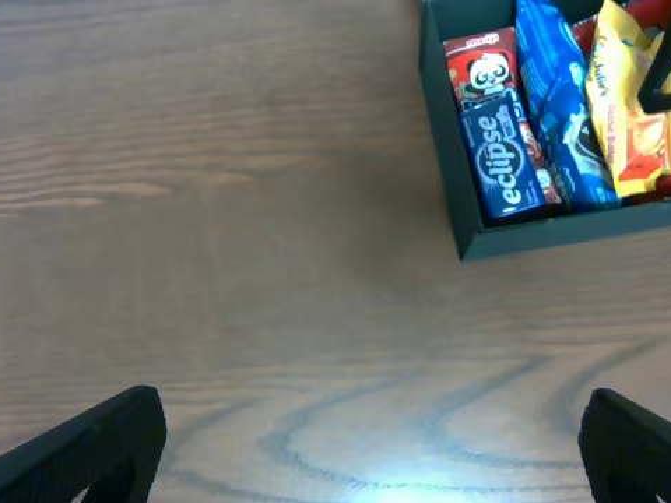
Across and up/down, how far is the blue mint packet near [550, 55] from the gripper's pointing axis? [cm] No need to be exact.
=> right: 13 centimeters; up: 6 centimeters
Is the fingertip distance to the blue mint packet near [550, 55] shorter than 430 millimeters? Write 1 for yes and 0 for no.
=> 1
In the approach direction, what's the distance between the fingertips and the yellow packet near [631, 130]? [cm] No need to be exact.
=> 22 centimeters
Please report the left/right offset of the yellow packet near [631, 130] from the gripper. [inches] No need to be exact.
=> right: 7 inches
